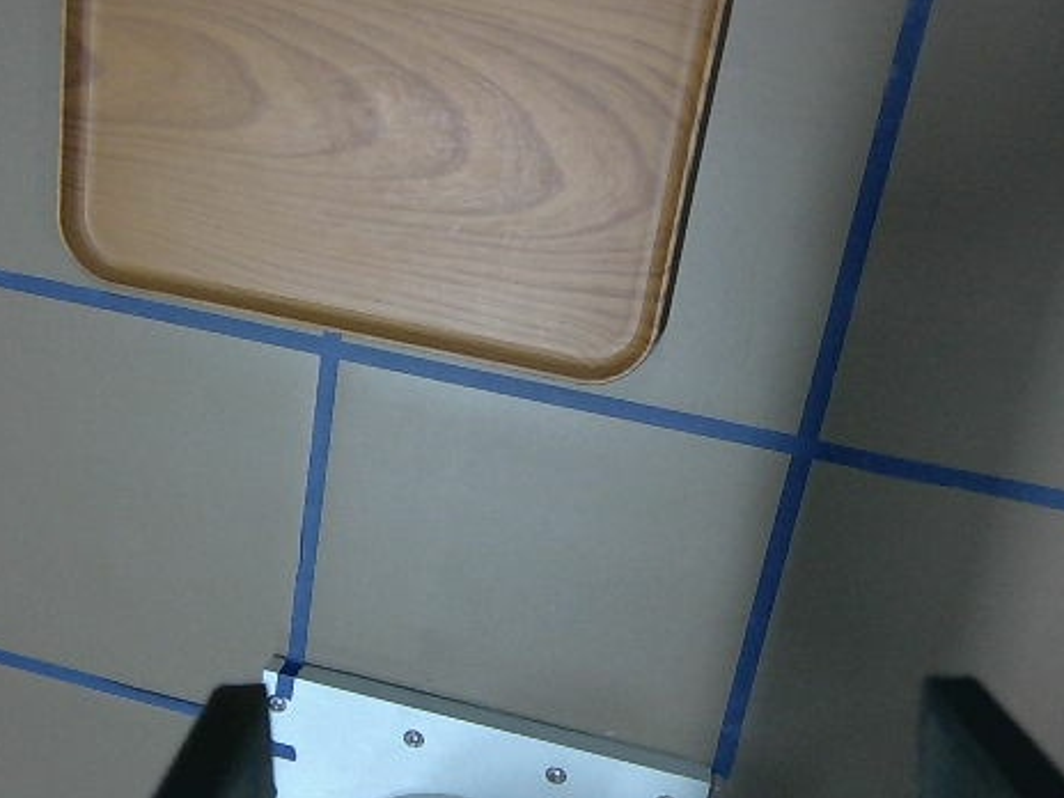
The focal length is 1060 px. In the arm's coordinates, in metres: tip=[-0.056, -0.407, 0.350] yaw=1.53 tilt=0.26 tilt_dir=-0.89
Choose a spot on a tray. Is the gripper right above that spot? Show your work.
Tray: at (386, 97)
Going straight down, the gripper lands at: (678, 247)
Error right in the picture ≈ -0.138 m
Error up in the picture ≈ 0.067 m
Picture right, in the arm's axes = (cos(yaw), sin(yaw)) = (cos(1.53), sin(1.53)) = (0.041, 0.999)
Picture up, in the arm's axes = (-sin(yaw), cos(yaw)) = (-0.999, 0.041)
Move = error right × picture right + error up × picture up = -0.138 × (0.041, 0.999) + 0.067 × (-0.999, 0.041) = (-0.073, -0.135) m
New position = tip + move = (-0.056, -0.407) + (-0.073, -0.135) = (-0.129, -0.542) m
Length of the move = √((-0.073)² + (-0.135)²) = 0.153 m
Lined up (within 0.02 m)? 0.153 ≥ 0.02, so no
